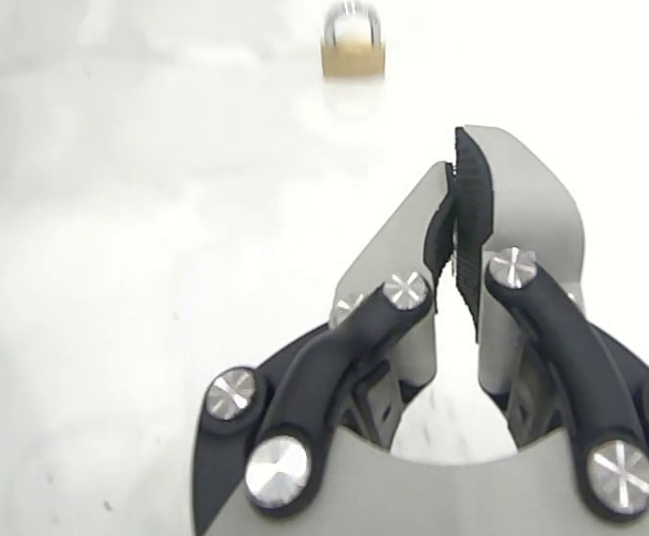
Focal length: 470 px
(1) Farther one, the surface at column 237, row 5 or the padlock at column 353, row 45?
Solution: surface at column 237, row 5
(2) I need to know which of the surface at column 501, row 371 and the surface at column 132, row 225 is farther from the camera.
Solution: surface at column 132, row 225
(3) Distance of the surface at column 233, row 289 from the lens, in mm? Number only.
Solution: 269
